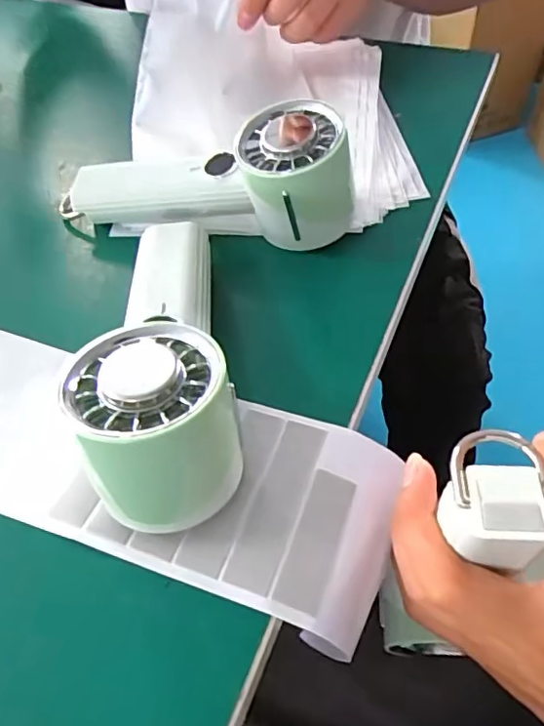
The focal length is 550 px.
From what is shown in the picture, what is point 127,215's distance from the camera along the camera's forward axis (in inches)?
13.85

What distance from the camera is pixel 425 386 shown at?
626 millimetres

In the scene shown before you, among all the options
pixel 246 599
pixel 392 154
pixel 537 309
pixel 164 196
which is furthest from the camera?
pixel 537 309

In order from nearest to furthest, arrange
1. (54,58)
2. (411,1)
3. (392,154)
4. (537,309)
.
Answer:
(392,154)
(411,1)
(54,58)
(537,309)

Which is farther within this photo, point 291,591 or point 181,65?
point 181,65

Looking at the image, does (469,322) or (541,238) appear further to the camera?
(541,238)

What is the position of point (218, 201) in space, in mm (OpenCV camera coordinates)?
(-32, -97, 331)

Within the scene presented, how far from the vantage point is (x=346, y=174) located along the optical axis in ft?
0.996

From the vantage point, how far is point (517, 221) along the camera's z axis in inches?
56.30

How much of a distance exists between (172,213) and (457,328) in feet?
1.247

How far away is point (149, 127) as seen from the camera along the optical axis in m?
0.373

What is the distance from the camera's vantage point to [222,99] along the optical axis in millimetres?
409

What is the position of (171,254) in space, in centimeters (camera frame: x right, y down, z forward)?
(-5.7, -6.1, 31.0)

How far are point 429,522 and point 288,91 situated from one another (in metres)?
0.372

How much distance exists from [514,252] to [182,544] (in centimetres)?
142.1

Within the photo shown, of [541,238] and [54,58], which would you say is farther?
[541,238]

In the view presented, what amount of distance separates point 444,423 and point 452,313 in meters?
0.122

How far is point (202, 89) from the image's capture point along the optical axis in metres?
0.399

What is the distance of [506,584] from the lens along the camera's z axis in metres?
0.205

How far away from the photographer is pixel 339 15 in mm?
433

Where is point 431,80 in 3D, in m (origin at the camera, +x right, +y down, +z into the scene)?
(0.139, -0.246, 0.482)

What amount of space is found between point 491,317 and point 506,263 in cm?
14.4

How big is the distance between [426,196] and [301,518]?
0.240m
